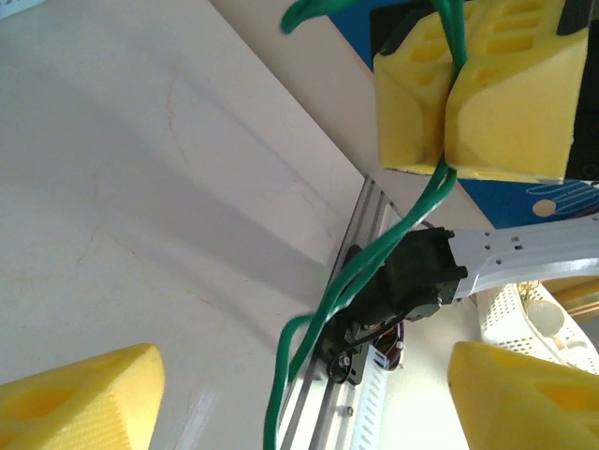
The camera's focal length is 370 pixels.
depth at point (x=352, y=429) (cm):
39
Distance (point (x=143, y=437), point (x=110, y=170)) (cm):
30
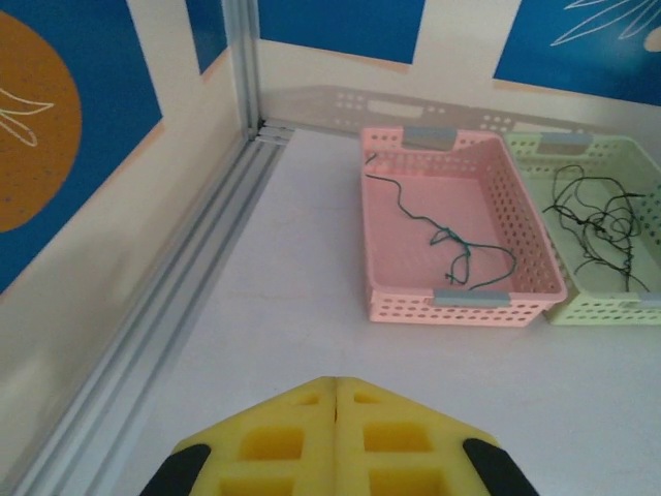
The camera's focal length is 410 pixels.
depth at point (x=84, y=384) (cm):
44
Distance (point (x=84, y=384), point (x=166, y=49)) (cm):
39
